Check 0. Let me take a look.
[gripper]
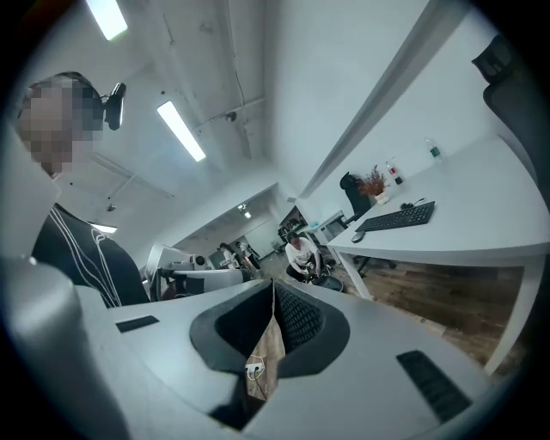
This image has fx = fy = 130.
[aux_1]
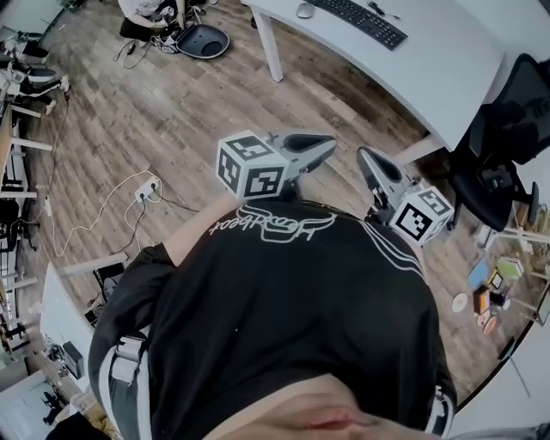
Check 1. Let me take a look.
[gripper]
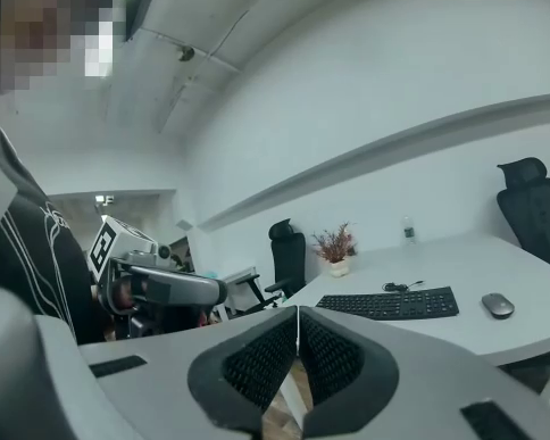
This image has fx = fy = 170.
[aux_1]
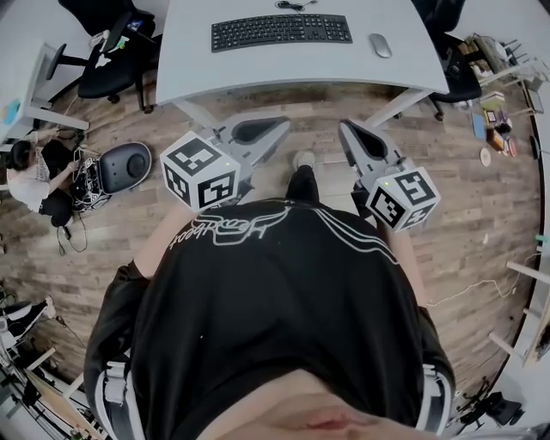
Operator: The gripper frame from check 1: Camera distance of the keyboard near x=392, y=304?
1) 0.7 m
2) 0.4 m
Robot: 2)
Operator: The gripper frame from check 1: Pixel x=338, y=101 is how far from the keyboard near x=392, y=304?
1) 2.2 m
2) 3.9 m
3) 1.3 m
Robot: 3)
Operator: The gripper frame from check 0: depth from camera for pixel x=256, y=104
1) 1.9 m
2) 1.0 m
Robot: 1)
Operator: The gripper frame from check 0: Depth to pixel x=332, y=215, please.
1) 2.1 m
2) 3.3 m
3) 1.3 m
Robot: 1)
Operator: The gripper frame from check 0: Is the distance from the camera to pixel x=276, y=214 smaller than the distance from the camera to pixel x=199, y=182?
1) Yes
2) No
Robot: 2)
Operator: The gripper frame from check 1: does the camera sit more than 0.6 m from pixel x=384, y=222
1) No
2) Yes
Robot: 2)
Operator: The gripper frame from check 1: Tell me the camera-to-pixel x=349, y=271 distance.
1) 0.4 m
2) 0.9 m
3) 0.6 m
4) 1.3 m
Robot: 2)
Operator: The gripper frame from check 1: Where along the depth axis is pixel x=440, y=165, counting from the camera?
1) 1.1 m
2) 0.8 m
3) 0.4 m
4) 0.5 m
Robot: 2)
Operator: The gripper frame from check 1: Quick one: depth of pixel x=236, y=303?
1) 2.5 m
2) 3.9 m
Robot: 1)
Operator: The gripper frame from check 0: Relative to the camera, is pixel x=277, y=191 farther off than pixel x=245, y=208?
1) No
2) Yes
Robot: 1)
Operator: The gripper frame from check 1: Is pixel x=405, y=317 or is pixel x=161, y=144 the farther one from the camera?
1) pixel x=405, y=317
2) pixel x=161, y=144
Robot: 2)
